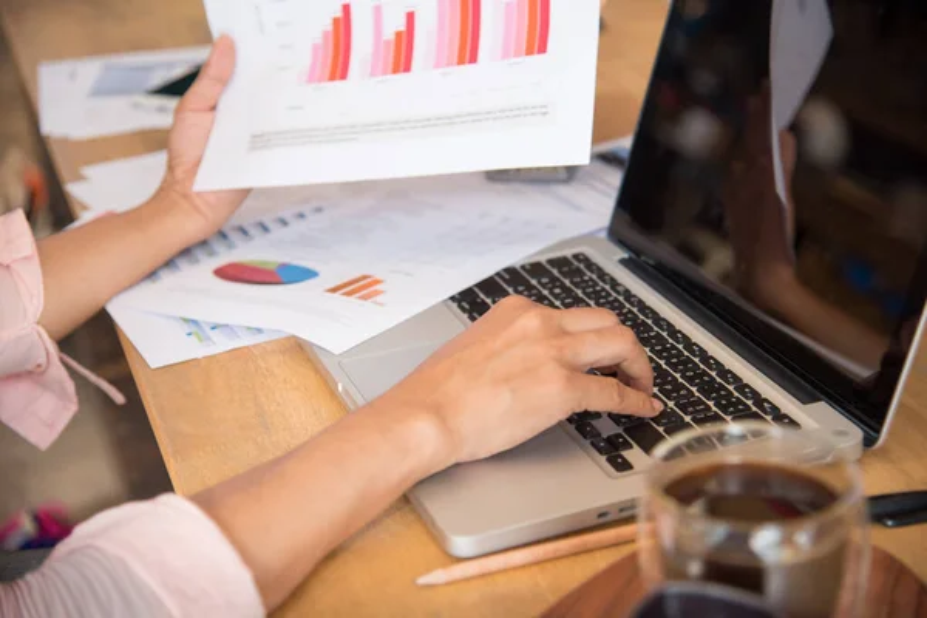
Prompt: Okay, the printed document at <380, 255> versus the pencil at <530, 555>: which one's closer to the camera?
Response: The pencil

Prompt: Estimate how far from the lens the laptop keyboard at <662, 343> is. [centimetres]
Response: 91 centimetres

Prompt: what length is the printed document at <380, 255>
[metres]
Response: 0.31 metres

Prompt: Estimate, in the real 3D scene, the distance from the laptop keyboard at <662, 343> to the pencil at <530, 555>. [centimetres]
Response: 18 centimetres

